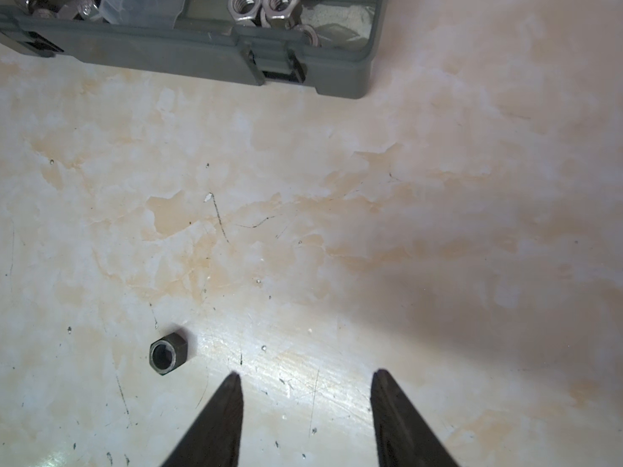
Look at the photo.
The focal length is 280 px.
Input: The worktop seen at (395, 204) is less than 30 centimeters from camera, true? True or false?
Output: true
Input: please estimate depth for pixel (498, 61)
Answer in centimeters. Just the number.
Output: 16.4
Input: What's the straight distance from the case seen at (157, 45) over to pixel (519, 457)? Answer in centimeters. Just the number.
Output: 29.1
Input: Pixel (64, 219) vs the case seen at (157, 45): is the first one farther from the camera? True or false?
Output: true
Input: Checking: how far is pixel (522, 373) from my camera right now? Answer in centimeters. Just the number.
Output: 15.6
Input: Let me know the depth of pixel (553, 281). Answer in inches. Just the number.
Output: 6.1
